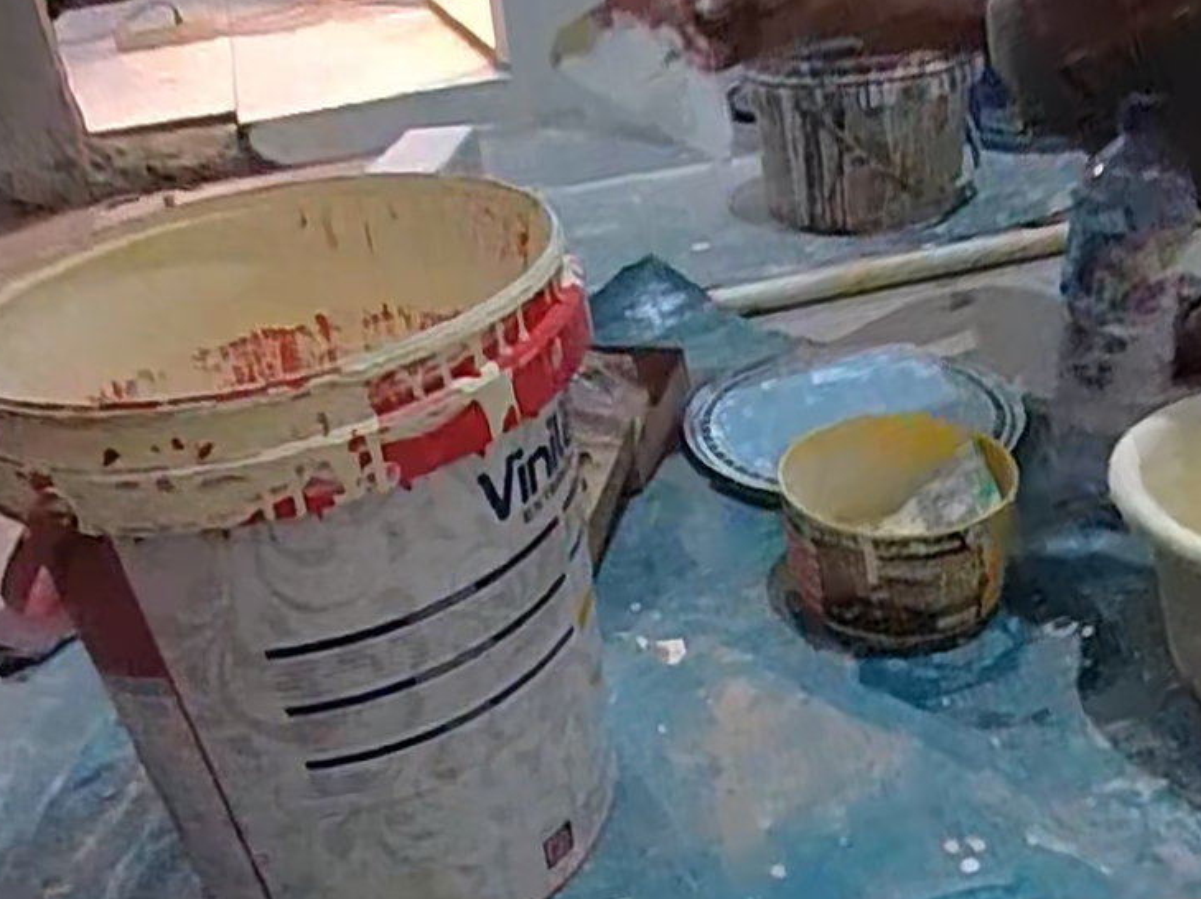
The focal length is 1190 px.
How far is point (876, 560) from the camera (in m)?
0.86
